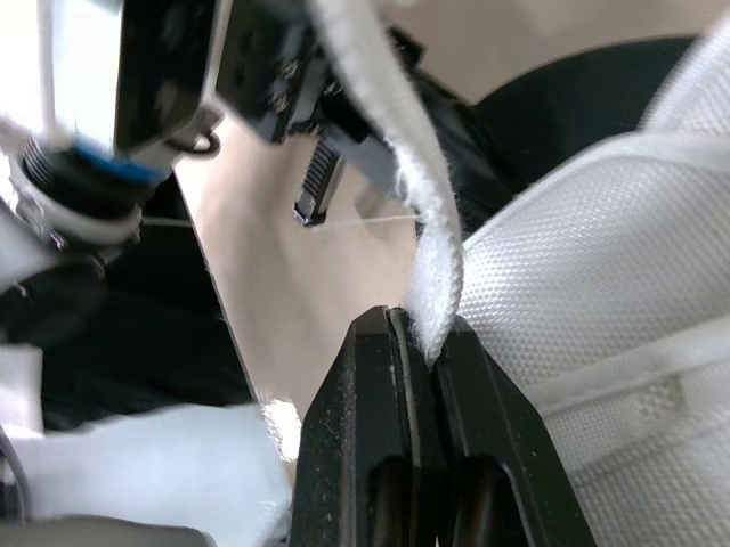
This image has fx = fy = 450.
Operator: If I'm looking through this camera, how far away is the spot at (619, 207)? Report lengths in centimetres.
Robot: roughly 8.8 centimetres
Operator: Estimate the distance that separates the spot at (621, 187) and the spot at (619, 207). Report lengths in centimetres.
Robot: roughly 0.4 centimetres
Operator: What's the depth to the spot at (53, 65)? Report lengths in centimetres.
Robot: roughly 9.0 centimetres
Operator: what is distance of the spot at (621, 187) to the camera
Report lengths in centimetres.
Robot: roughly 8.8 centimetres
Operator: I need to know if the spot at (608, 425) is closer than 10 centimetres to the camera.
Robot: yes
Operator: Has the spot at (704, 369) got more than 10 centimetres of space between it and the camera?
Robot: no
